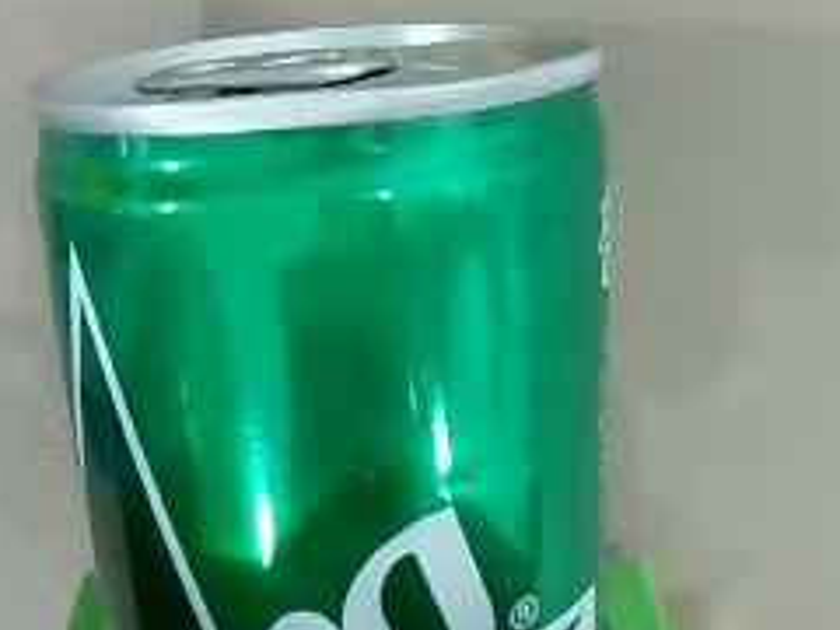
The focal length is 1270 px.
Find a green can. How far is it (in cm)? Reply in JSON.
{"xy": [323, 442], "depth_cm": 9.8}
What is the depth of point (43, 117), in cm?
10.1
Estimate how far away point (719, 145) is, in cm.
13.7
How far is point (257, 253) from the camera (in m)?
0.09
